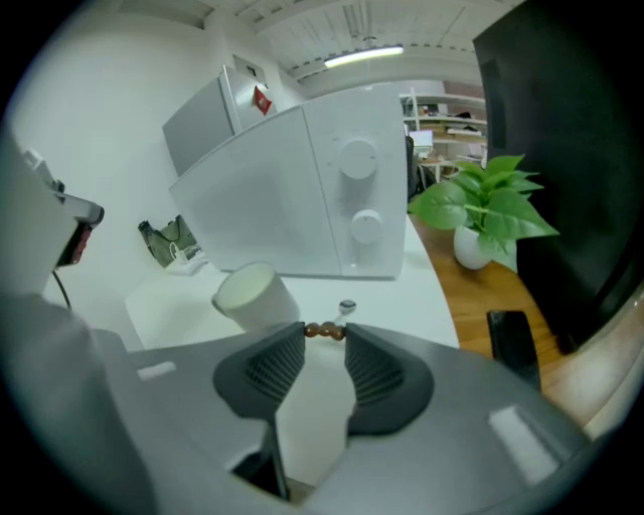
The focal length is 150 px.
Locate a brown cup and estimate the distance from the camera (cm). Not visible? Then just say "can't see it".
can't see it

Please tell me the depth of the cup as seen from the camera. In cm, please. A rough figure will do. Answer in a sentence. Not visible? Then just say "can't see it".
The distance from the camera to the cup is 15 cm.

